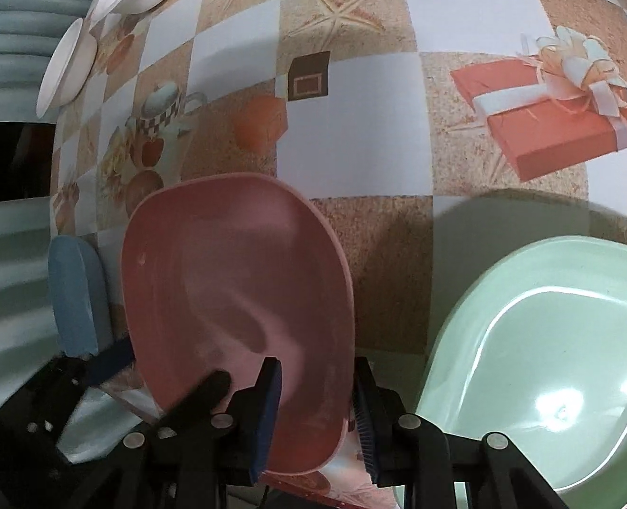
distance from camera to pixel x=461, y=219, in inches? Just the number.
4.3
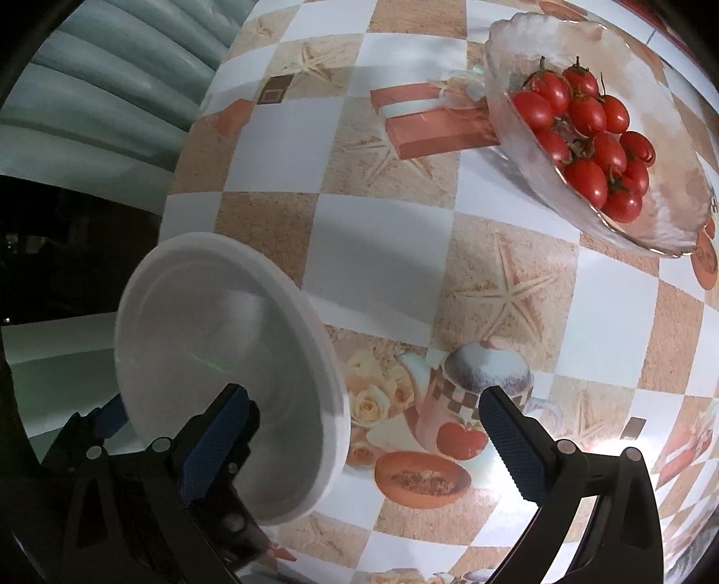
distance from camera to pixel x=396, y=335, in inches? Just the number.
6.5
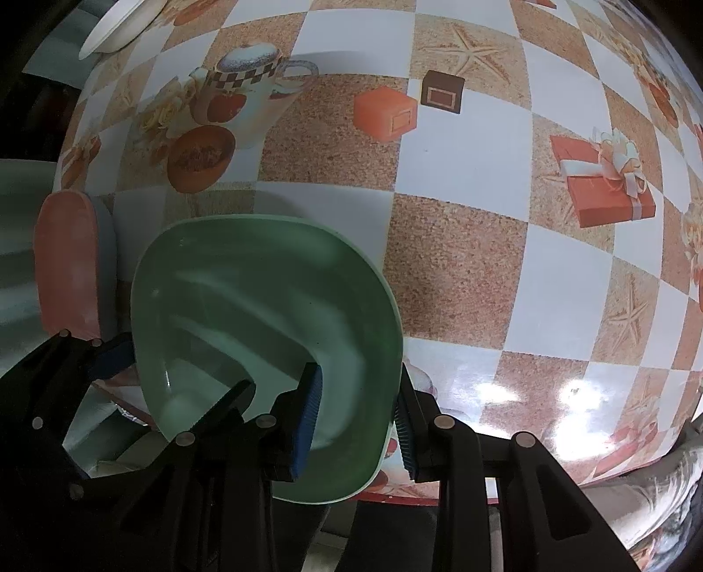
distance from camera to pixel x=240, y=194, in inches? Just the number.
4.4
